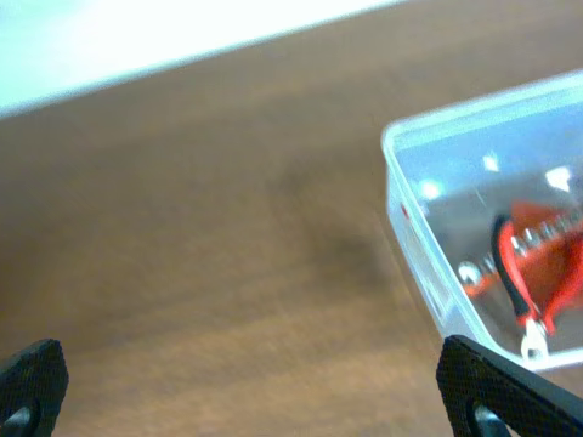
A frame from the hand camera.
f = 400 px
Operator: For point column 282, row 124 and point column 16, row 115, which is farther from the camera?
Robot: point column 16, row 115
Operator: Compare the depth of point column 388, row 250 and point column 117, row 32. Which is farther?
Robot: point column 117, row 32
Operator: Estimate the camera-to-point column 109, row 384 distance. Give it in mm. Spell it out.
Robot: three hundred nineteen millimetres
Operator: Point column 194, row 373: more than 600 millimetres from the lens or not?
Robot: no
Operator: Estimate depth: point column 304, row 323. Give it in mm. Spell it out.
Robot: three hundred thirty-three millimetres
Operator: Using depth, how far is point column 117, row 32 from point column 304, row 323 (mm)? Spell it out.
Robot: four hundred sixty-five millimetres
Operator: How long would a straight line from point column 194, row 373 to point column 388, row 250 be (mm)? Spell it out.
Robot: one hundred ninety-seven millimetres
